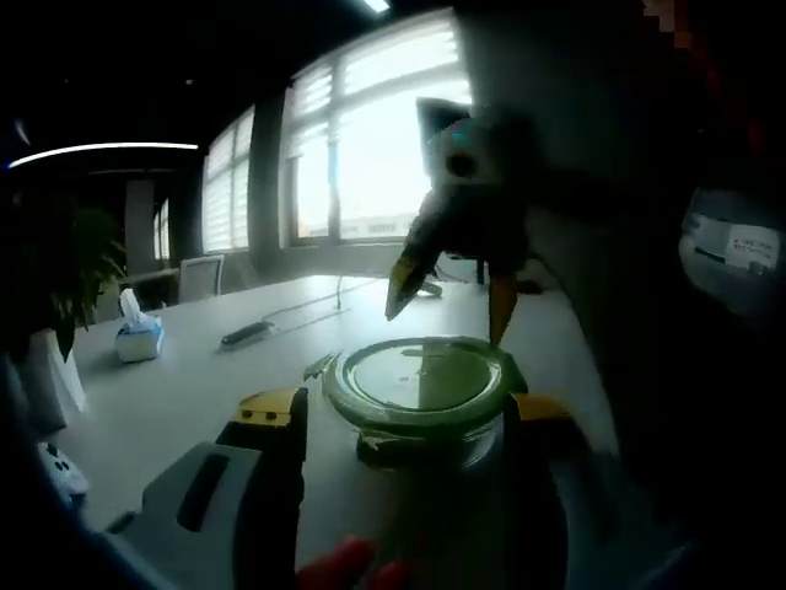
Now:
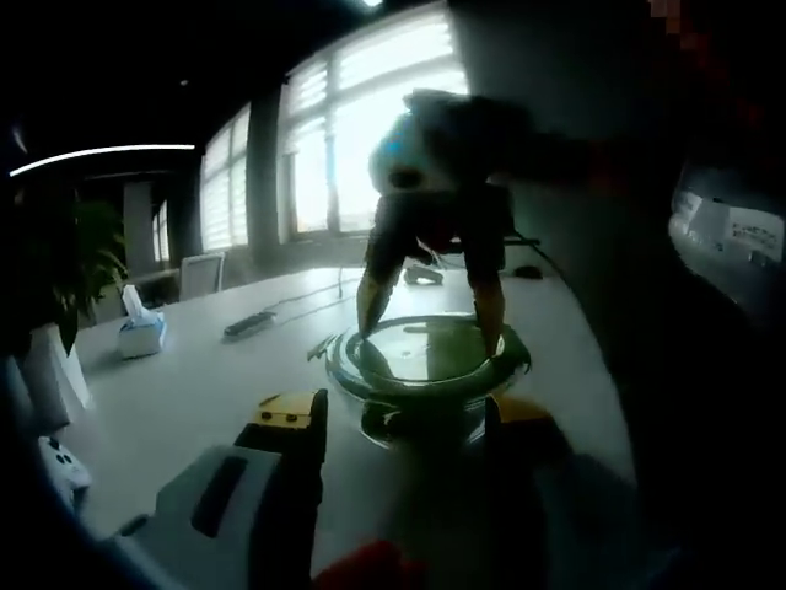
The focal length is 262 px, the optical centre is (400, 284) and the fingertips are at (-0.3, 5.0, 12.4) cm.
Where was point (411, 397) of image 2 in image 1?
[406, 425]
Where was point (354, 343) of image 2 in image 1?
[350, 365]
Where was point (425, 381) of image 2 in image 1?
[420, 410]
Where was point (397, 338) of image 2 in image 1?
[393, 362]
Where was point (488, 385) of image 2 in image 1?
[481, 418]
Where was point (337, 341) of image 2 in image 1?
[333, 361]
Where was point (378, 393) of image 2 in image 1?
[373, 421]
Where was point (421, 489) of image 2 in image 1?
[414, 515]
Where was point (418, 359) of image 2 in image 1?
[414, 385]
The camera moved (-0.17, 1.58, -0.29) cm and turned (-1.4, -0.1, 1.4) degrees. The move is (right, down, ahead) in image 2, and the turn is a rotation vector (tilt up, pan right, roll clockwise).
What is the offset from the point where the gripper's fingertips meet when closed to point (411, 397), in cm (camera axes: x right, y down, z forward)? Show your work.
In image 1: (406, 425)
Lens distortion: too large to triangulate
Depth by eye ≈ 14.2 cm
Right of the camera ≈ 0.6 cm
Down from the camera ≈ 6.6 cm
Offset = (right, down, depth) - fingertips = (0.6, 6.6, 14.2) - (-0.3, 5.0, 12.4) = (0.9, 1.6, 1.8) cm
Between the fingers? no
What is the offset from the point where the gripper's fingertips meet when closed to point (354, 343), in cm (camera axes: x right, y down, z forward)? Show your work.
In image 1: (350, 365)
Lens distortion: too large to triangulate
Depth by eye ≈ 22.3 cm
Right of the camera ≈ -4.1 cm
Down from the camera ≈ 5.2 cm
Offset = (right, down, depth) - fingertips = (-4.1, 5.2, 22.3) - (-0.3, 5.0, 12.4) = (-3.8, 0.2, 9.9) cm
Between the fingers? no
